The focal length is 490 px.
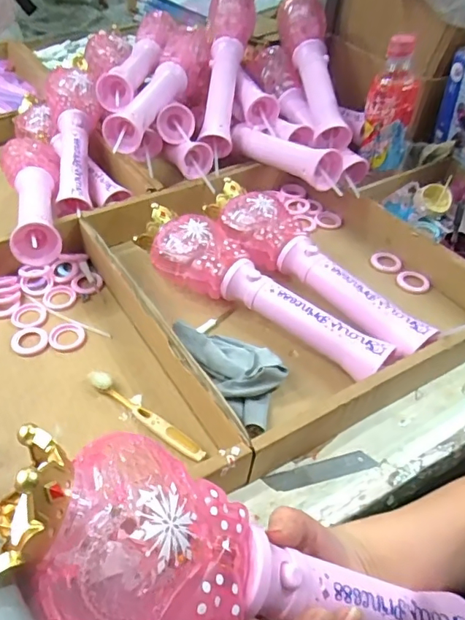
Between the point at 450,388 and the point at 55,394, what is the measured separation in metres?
0.394

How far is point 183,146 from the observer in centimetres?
65.9

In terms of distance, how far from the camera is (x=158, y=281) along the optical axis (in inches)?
22.88

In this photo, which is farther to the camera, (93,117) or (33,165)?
(93,117)

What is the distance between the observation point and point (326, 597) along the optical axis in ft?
0.894

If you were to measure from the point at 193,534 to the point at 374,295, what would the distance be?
355 mm

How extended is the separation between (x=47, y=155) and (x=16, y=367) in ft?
1.064

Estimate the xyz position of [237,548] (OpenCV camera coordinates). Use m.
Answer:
(0.001, 0.122, 0.248)

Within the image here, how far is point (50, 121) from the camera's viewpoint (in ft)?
2.338

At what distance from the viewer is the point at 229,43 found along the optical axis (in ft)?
2.347

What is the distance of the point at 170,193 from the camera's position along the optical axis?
63.8 centimetres

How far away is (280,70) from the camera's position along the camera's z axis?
769 mm

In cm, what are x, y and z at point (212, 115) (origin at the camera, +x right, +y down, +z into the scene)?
(-3.2, -26.8, 67.8)

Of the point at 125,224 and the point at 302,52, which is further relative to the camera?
the point at 302,52

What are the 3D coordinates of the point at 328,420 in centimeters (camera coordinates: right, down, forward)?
(7.8, 9.3, 41.9)

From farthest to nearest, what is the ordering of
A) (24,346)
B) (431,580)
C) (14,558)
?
(24,346) → (431,580) → (14,558)

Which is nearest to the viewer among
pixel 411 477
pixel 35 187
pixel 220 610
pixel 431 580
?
pixel 220 610

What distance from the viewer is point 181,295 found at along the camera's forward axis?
1.878 ft

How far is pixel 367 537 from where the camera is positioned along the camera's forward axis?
36.8cm

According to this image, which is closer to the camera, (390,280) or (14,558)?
(14,558)

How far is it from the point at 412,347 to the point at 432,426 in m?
0.075

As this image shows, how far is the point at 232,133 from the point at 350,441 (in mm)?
463

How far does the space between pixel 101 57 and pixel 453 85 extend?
51.5cm
